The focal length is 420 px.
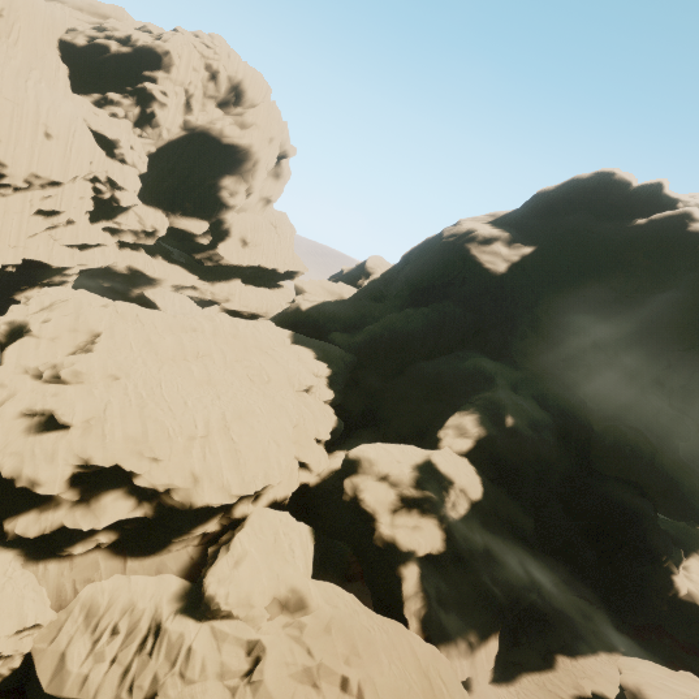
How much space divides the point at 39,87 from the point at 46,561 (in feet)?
184

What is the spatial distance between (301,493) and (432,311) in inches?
916

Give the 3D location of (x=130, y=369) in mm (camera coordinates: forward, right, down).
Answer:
(31105, -15975, 1498)

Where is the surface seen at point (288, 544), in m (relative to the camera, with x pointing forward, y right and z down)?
(23.73, -3.47, 11.26)

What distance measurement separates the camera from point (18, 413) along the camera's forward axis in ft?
86.1

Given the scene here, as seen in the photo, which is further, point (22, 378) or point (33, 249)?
point (33, 249)

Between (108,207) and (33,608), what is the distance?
2319 inches

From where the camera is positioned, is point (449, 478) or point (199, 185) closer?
point (449, 478)

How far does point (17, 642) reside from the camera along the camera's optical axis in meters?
19.8

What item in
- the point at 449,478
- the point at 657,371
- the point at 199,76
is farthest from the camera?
the point at 199,76

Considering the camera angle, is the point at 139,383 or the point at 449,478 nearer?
the point at 449,478

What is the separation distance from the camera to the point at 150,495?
24457mm

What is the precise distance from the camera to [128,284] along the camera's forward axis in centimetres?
7728

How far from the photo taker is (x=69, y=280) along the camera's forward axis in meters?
61.9

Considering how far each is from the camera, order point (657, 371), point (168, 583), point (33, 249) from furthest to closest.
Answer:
point (33, 249)
point (657, 371)
point (168, 583)

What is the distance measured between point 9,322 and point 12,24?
4166cm

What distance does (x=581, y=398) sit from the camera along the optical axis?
36.6m

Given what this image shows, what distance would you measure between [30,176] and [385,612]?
5903 cm

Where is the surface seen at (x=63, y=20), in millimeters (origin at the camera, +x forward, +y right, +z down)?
(61971, -40416, -46516)

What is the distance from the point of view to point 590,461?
111ft

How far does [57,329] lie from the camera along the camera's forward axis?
111ft

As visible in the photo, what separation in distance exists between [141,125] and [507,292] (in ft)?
194

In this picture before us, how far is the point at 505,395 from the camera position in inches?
1321
